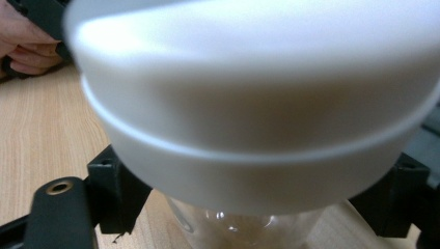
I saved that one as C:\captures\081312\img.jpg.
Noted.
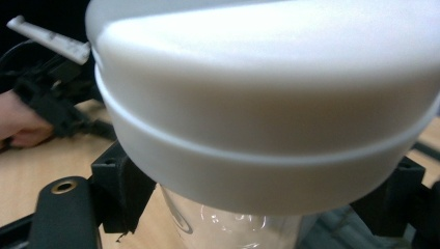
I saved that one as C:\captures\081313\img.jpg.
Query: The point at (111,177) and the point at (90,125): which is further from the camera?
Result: point at (90,125)
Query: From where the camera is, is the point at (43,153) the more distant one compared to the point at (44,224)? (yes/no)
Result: Yes
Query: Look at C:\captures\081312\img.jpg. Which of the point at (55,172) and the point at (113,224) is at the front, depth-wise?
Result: point at (113,224)
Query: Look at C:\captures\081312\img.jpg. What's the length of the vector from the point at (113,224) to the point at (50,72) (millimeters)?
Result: 267
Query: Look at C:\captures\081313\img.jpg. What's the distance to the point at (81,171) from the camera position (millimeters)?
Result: 278
